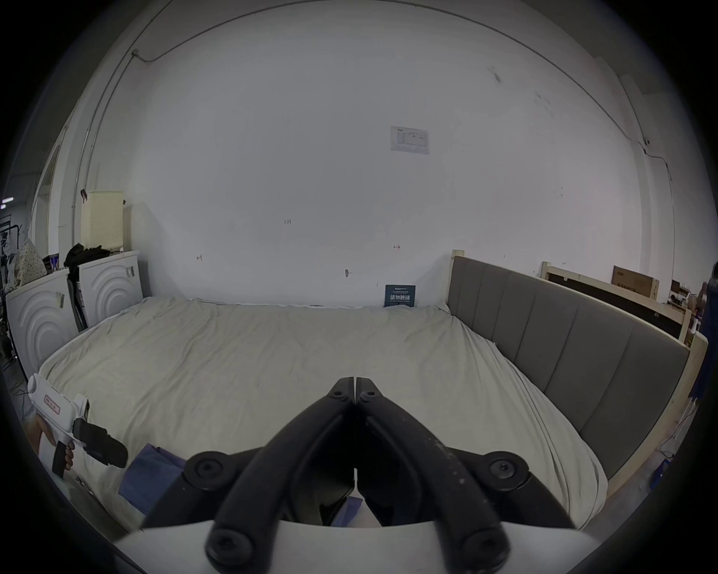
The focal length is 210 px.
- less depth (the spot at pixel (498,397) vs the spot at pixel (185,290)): The spot at pixel (498,397).
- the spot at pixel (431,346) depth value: 71.0 cm.
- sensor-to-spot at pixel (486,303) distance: 73.3 cm.
